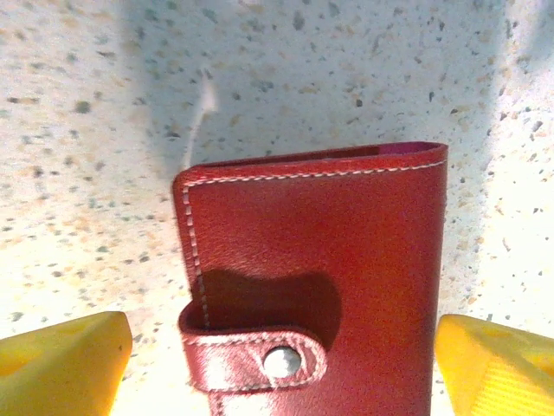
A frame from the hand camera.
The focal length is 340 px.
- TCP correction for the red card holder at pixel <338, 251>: right by 15 mm and up by 23 mm
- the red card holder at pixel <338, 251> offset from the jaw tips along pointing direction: 6 mm
